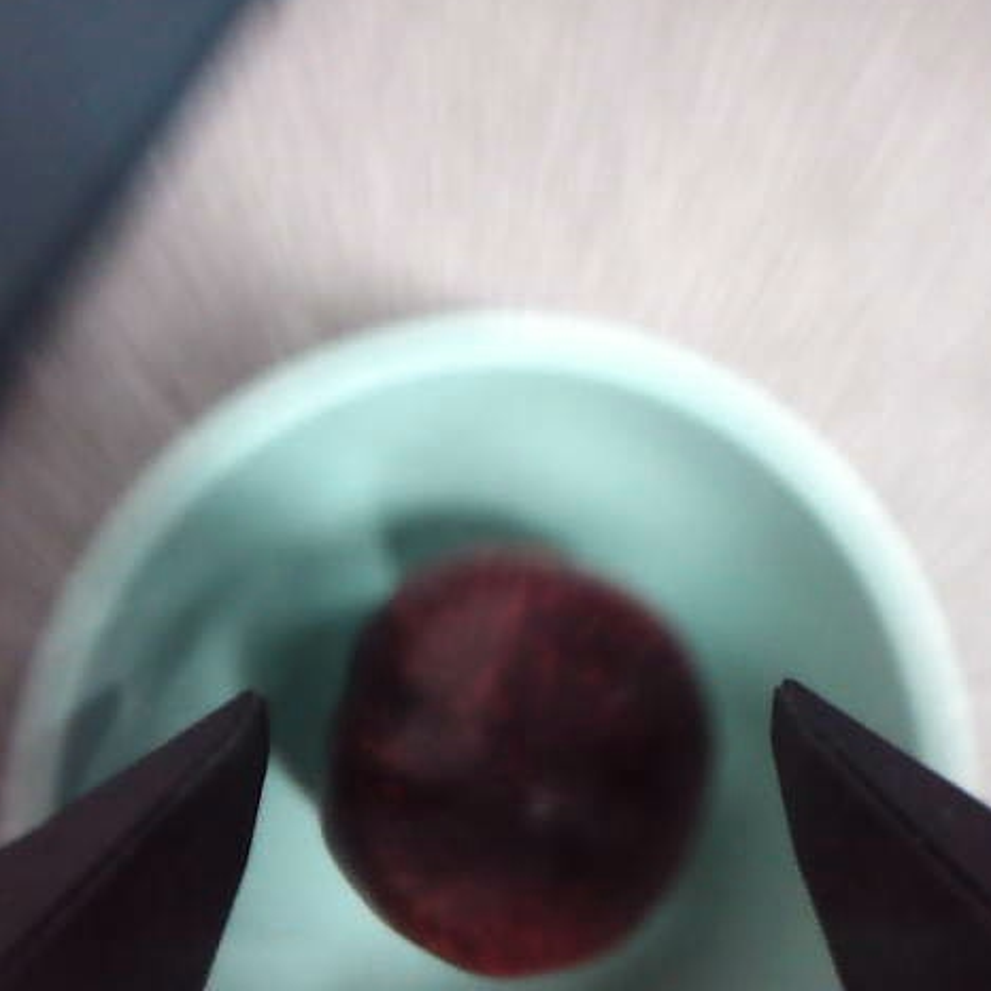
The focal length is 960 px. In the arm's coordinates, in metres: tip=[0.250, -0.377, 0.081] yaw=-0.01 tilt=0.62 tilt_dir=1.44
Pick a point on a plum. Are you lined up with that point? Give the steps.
Plum: at (519, 756)
Going straight down, the gripper lands at: (532, 713)
Offset right in the picture ~ -0.001 m
Offset up in the picture ~ -0.005 m
Picture right, in the arm's axes = (cos(yaw), sin(yaw)) = (cos(-0.01), sin(-0.01)) = (1.000, -0.010)
Picture up, in the arm's axes = (-sin(yaw), cos(yaw)) = (0.010, 1.000)
Move = offset right * picture right + offset up * picture up = -0.001 * (1.000, -0.010) + (-0.005) * (0.010, 1.000) = (-0.001, -0.005) m
Target = tip + move = (0.250, -0.377) + (-0.001, -0.005) = (0.249, -0.382) m
Length of the move = sqrt((-0.001)**2 + (-0.005)**2) = 0.005 m
Lined up (within 0.02 m)? 0.005 < 0.02, so yes
